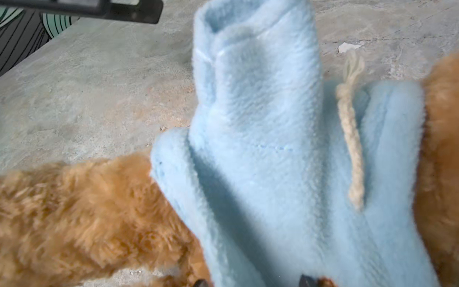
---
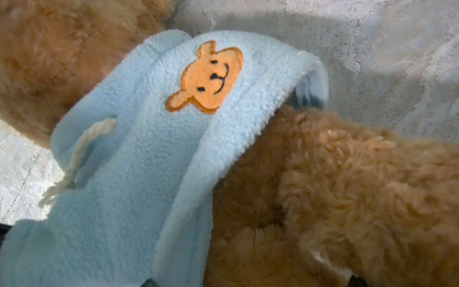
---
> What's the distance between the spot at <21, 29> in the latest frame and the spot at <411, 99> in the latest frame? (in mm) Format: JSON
{"result_mm": 210}
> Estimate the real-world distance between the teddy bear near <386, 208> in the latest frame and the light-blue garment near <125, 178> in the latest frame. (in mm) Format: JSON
{"result_mm": 97}
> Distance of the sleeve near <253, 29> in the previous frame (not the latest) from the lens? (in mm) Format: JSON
{"result_mm": 80}
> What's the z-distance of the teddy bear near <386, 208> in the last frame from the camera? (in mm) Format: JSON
{"result_mm": 76}
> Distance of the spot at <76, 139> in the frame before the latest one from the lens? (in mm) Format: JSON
{"result_mm": 326}
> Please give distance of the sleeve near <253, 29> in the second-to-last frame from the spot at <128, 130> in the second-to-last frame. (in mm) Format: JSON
{"result_mm": 249}
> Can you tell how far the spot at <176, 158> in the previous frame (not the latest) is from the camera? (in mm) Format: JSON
{"result_mm": 93}
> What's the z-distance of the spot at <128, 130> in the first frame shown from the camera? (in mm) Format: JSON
{"result_mm": 297}
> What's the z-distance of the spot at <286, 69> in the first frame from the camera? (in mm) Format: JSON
{"result_mm": 80}
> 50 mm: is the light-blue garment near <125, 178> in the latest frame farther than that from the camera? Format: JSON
{"result": true}
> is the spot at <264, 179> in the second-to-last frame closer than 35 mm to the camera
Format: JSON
{"result": false}
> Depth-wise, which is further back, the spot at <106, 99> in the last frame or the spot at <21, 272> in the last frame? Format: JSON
{"result": "spot at <106, 99> in the last frame"}
